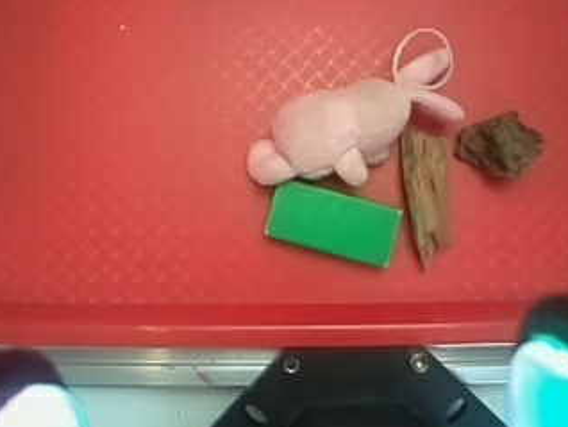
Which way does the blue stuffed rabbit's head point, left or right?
Right, but the rabbit is pink.
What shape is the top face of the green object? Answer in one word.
Rectangle
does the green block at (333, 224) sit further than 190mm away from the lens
Yes.
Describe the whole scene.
A plush animal with long ears and a loop of cord lies on a red textured surface, next to a green block, a piece of weathered wood and a rough brown lump. Below the red surface's edge are a metal strip and a dark gripper part, with the gripper's fingertips at the lower corners.
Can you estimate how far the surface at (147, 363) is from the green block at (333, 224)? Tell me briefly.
That's roughly 124mm.
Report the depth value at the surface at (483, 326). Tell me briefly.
Roughly 283mm from the viewpoint.
